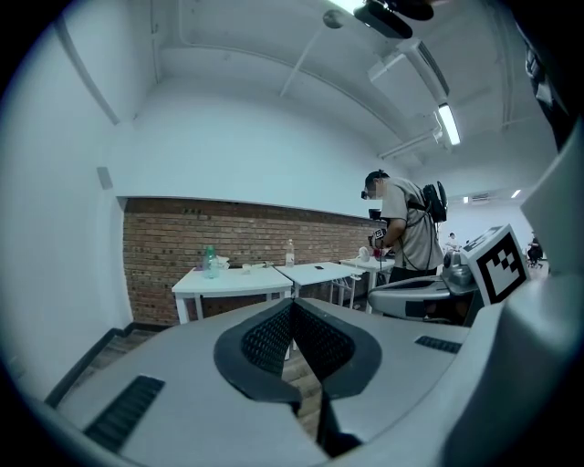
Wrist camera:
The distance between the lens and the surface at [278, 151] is 1.2 meters.
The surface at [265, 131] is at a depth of 1.1 meters.
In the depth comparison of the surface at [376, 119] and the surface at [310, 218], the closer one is the surface at [310, 218].
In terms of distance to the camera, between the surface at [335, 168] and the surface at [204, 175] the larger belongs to the surface at [335, 168].
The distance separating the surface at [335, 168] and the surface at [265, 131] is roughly 0.9 meters.
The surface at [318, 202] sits 1.4 meters from the camera.
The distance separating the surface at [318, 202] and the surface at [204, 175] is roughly 1.0 meters.
